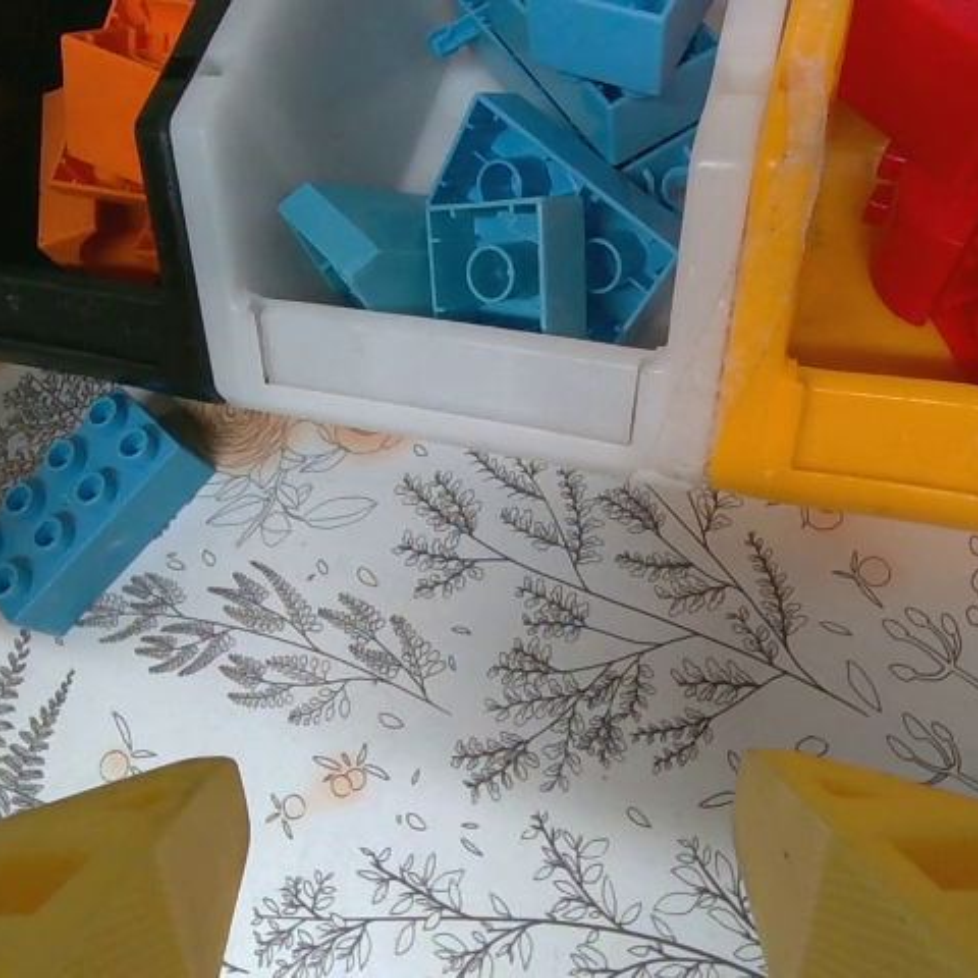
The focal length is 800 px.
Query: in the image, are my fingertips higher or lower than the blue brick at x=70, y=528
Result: Lower
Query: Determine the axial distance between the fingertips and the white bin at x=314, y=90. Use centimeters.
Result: 15.2
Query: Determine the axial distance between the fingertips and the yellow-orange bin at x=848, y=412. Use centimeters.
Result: 7.2
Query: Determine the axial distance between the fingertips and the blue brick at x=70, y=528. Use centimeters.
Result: 11.6
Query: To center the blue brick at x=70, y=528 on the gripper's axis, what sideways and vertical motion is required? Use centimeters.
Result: left 10.8 and down 2.6
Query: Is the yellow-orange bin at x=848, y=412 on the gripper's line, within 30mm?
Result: No
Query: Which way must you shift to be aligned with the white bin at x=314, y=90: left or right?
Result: left
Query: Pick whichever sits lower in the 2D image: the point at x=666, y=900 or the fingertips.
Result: The point at x=666, y=900
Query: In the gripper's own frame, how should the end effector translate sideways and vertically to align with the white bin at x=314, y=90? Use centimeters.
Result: left 4.2 and up 7.8
